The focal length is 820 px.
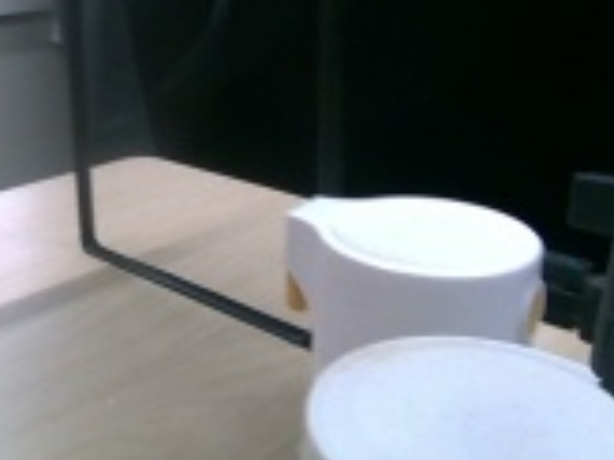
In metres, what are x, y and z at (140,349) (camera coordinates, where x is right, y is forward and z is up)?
(-0.091, 0.445, -0.066)

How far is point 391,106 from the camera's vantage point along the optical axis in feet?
4.964

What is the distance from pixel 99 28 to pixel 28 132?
1.297ft

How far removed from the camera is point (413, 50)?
1446mm

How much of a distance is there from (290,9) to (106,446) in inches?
53.43

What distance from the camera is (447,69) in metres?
1.419

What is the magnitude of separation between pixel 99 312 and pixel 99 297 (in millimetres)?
23

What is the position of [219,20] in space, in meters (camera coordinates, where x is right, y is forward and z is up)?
(-0.183, 1.687, 0.439)

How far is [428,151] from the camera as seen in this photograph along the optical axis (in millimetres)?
1495

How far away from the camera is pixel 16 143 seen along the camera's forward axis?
1799 mm

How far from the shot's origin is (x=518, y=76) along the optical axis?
4.432 ft

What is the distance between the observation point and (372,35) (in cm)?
148.2

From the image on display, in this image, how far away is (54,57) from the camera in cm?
181.7

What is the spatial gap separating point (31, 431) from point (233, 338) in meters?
0.134

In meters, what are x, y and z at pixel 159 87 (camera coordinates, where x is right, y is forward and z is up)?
(-0.313, 1.700, 0.302)

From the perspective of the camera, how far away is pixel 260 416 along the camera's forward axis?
39.7 centimetres
